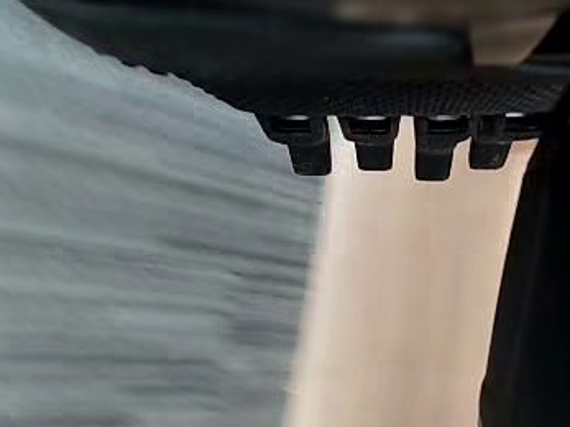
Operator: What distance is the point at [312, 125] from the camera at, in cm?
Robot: Close to 12.1cm.
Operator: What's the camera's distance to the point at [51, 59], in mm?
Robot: I'd say 621mm.
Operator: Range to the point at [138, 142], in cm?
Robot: It's about 65.3cm away.
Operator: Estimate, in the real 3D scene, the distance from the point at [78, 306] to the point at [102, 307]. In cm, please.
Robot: About 2.4cm apart.
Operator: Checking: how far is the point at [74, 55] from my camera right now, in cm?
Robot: About 63.1cm.
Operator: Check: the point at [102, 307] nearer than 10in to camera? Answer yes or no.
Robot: No
